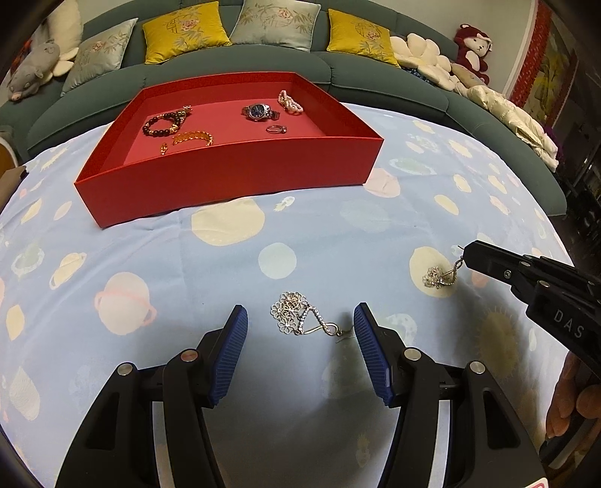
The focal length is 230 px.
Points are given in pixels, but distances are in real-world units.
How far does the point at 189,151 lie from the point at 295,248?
95mm

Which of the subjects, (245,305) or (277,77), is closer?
(245,305)

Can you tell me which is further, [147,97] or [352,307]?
[147,97]

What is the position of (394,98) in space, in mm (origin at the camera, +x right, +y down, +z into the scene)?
(405, -672, 795)

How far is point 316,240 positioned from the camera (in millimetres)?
162

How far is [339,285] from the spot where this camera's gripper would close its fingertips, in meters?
0.031

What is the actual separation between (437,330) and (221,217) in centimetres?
17.3

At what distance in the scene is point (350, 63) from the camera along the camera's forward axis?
735 mm

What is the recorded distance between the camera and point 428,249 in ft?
0.571

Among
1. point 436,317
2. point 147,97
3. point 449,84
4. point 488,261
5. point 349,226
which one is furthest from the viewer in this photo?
point 449,84

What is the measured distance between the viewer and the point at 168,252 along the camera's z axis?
13.8 cm

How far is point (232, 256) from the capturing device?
0.473 ft

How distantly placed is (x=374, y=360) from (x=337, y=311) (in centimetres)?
5.1

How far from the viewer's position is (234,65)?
0.597 m

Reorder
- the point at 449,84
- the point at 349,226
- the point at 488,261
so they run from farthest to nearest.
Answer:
the point at 449,84 → the point at 349,226 → the point at 488,261

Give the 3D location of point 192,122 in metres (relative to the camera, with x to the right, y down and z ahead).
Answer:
(-0.141, -0.167, 0.242)

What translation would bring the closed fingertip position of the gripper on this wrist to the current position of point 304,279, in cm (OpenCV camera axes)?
(0.2, -1.8, 1.3)

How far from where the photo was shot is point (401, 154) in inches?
10.39

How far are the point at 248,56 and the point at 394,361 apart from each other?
98.7cm

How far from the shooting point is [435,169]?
261 mm

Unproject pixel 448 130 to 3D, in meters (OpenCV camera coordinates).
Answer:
(0.343, -0.286, 0.409)

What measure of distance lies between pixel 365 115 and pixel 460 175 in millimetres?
180

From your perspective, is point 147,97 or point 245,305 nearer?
point 245,305

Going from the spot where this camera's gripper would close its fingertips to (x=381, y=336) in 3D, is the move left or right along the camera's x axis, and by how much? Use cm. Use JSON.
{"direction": "right", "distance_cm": 3.4}

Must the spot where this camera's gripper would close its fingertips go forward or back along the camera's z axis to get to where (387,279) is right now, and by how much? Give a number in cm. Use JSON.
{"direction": "forward", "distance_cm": 2.2}

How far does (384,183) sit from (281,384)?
0.650ft

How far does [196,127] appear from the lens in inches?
9.33
